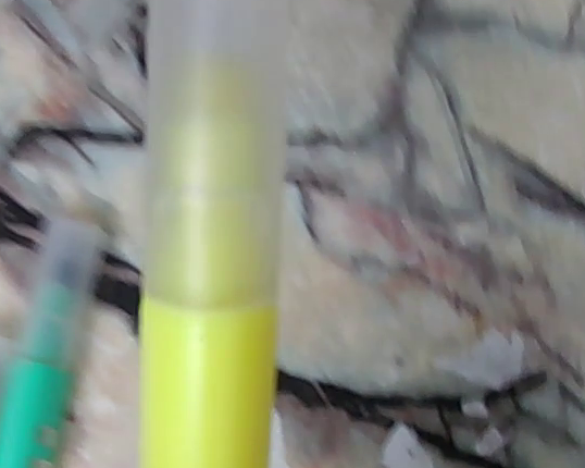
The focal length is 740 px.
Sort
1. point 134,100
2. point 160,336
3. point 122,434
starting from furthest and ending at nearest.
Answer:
point 134,100
point 122,434
point 160,336

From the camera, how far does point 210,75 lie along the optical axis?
3.02 inches

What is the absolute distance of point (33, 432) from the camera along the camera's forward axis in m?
0.157

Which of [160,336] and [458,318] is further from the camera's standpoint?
[458,318]

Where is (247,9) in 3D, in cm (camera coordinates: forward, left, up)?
(7.8, 0.5, 2.5)

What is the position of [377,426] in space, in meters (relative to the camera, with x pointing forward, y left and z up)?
(0.167, -0.021, -0.044)

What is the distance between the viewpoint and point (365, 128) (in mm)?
185

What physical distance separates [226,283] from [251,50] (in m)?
0.025

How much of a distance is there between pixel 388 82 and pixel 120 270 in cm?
8.4

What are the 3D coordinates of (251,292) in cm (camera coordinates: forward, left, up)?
(7.5, 0.4, -0.6)

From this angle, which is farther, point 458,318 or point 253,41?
point 458,318

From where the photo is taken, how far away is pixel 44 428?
0.520 feet

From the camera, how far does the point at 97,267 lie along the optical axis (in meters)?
0.177

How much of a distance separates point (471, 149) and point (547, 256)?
0.033 metres

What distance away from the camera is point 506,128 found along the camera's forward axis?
184 millimetres

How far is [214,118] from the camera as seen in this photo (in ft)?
0.250

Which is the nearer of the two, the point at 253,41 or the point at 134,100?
the point at 253,41

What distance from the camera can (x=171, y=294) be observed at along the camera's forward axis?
0.075 meters

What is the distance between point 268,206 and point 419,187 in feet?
0.356

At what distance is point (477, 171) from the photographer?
18.1cm

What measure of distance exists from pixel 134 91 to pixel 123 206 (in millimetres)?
32

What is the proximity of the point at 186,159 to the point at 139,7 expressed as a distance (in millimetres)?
136

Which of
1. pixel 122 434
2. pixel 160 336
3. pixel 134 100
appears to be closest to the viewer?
pixel 160 336
